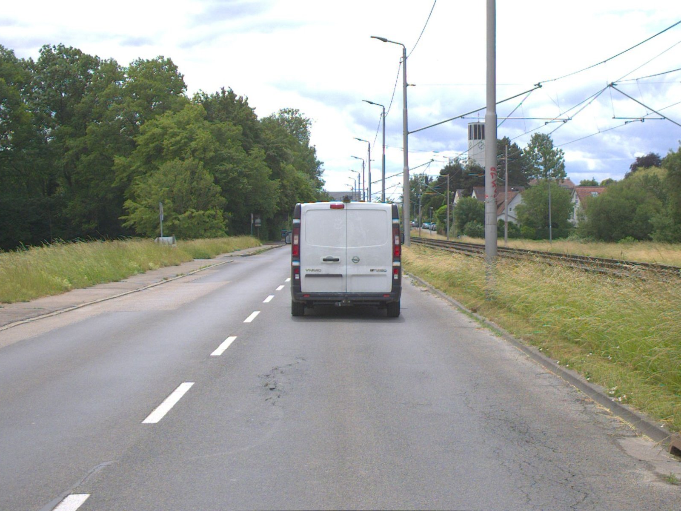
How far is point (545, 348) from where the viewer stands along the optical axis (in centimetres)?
1792

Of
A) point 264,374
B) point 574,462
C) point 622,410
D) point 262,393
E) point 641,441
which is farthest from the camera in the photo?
point 264,374

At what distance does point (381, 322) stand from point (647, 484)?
48.6ft

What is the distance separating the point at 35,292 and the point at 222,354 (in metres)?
15.7

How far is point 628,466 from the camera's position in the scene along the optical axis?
9.63m

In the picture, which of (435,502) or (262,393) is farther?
(262,393)

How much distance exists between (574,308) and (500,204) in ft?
28.5

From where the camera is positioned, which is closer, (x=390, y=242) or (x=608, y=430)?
(x=608, y=430)

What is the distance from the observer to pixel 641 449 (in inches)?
408

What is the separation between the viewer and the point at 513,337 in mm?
20388

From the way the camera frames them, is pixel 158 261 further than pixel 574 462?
Yes

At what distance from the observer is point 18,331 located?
22253mm

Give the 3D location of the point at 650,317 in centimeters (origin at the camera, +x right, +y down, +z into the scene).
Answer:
(274, 54, 1288)

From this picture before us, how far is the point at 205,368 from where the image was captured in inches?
622

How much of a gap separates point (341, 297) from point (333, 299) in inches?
5.9

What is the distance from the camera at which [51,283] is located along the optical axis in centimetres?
3442

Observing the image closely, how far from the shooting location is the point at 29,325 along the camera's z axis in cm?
2343

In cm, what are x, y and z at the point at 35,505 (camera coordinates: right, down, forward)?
(-168, 137, 807)

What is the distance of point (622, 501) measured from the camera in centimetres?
833

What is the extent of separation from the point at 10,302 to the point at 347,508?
73.2ft

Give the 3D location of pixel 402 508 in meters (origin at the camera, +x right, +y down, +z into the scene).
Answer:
(0.34, 1.39, 8.08)

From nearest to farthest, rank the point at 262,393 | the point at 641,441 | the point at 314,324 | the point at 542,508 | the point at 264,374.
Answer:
the point at 542,508
the point at 641,441
the point at 262,393
the point at 264,374
the point at 314,324

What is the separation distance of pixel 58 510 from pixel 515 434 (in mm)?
4311
